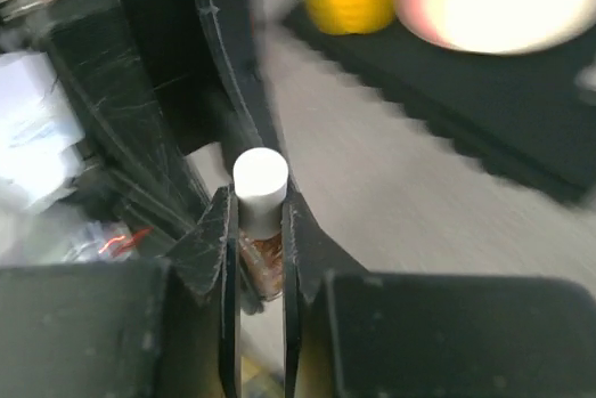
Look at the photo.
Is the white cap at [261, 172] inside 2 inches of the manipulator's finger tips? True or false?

true

